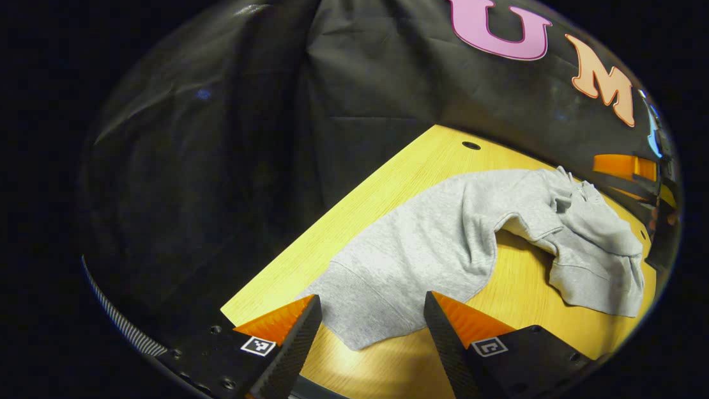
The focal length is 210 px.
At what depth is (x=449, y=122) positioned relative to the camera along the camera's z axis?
1.871 ft

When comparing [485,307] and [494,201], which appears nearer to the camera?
[485,307]

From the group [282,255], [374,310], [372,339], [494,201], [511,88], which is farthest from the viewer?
[511,88]

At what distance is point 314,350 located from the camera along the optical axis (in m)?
0.117

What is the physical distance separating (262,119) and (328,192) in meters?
0.427

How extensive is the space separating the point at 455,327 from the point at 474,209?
17.7 cm

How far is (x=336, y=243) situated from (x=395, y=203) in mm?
104

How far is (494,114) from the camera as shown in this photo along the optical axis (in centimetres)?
45.6

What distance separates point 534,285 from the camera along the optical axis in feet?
0.466

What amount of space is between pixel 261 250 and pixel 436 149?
570 millimetres

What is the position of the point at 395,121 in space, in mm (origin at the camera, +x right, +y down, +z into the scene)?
(124, -282, 598)

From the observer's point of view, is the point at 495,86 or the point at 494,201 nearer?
the point at 494,201

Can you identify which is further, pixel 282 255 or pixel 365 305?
pixel 282 255

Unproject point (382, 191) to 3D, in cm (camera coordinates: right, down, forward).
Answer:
(4.1, -1.3, 29.3)

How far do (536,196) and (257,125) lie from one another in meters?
0.590

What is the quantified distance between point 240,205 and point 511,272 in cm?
54.2

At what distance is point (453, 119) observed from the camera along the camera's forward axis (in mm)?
555

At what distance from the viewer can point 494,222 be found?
16.2cm

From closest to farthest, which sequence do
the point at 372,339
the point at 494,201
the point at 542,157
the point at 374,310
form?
the point at 372,339 < the point at 374,310 < the point at 494,201 < the point at 542,157

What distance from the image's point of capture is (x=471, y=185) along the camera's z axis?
0.286m

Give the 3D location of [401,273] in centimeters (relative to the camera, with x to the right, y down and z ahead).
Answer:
(4.2, 7.7, 17.4)

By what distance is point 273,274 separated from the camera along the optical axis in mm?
179

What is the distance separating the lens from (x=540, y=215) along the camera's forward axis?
0.191m
